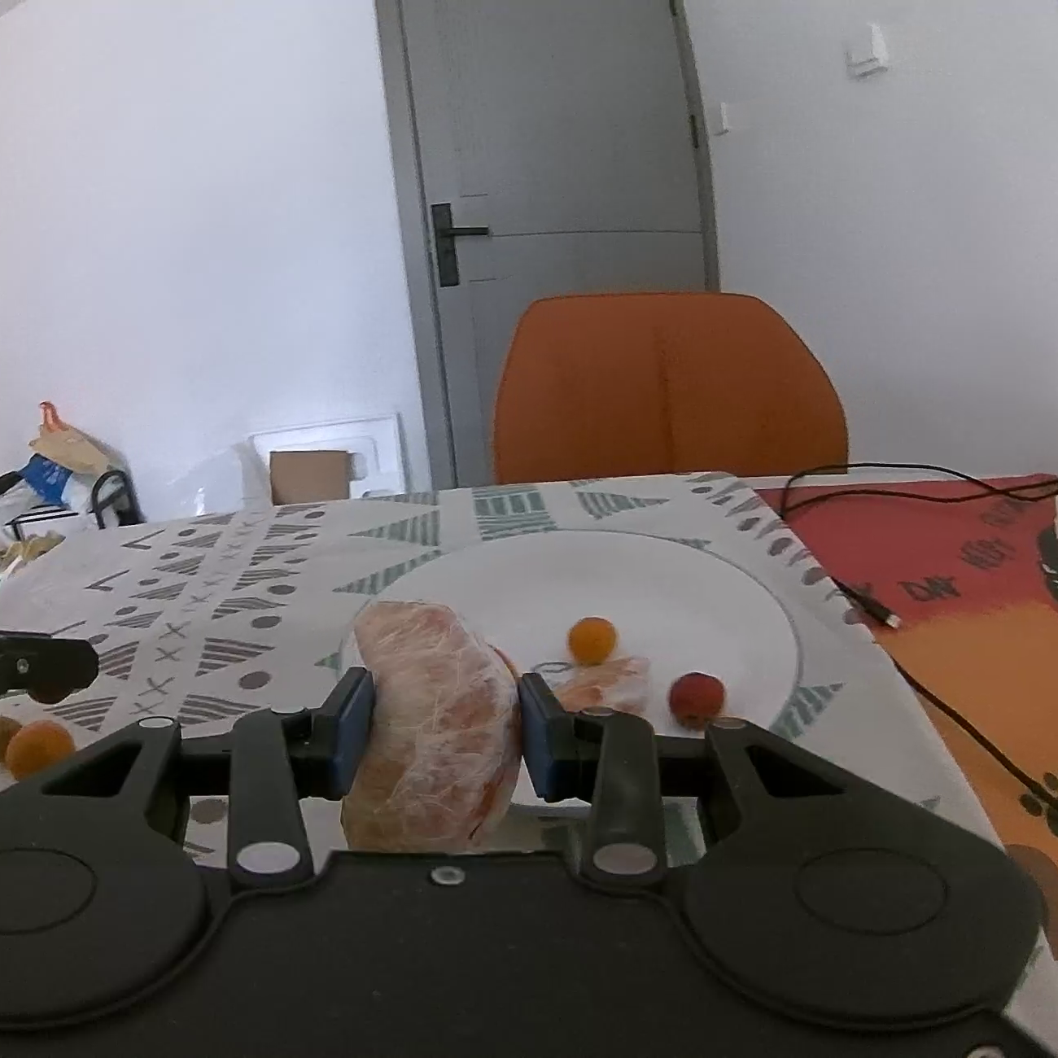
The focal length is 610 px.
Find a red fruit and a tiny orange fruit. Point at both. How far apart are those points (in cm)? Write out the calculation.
Red fruit: pixel (697, 697), depth ~ 23.2 cm
Tiny orange fruit: pixel (592, 640), depth ~ 28.8 cm
Gap in the image plane ~ 3.8 cm
Depth gap = 28.8 - 23.2 = 5.6 cm
Distance = sqrt(gap in the image plane**2 + depth gap**2) = sqrt(3.8**2 + 5.6**2) = 6.8 cm
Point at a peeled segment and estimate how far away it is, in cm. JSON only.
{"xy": [602, 684], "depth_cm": 24.8}
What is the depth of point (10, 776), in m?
0.248
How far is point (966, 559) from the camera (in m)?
0.336
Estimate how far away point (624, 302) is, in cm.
75.8
